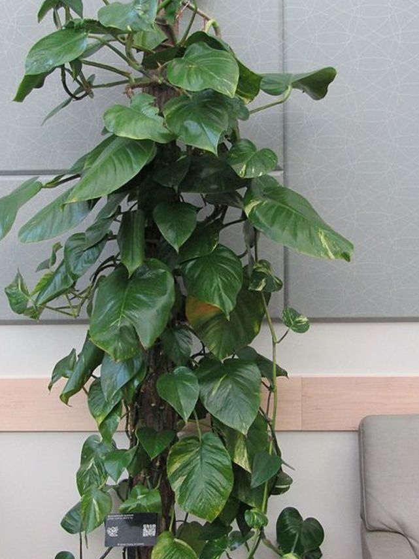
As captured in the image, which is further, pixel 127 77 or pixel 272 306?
pixel 272 306

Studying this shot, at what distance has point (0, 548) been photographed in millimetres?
2315

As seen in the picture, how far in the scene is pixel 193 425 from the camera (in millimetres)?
2185

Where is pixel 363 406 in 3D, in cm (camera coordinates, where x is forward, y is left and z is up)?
(228, -42, -35)

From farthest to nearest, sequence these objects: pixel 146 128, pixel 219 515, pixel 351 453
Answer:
pixel 351 453, pixel 219 515, pixel 146 128

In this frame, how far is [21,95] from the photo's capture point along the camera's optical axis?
6.20ft

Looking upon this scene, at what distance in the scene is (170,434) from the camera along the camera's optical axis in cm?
186

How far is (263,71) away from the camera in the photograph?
2309mm

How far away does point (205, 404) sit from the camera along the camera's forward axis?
1.79 meters

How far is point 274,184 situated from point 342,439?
0.81 metres

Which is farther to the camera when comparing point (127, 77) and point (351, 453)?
point (351, 453)

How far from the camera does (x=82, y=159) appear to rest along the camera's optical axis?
195cm

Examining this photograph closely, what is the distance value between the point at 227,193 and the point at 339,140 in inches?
20.1

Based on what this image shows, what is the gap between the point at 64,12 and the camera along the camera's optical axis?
7.66 ft

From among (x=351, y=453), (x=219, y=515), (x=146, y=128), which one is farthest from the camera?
(x=351, y=453)

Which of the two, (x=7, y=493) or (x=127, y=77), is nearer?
(x=127, y=77)

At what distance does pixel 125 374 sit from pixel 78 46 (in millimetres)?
690

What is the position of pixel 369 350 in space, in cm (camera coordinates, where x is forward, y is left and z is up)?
(230, -44, -19)

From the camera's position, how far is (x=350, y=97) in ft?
7.55

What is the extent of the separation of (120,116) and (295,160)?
776 millimetres

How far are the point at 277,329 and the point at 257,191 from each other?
0.61 metres

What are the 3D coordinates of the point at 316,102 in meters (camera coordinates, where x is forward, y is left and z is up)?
(2.30, -0.29, 0.48)

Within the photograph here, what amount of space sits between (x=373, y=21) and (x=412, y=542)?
1363 mm
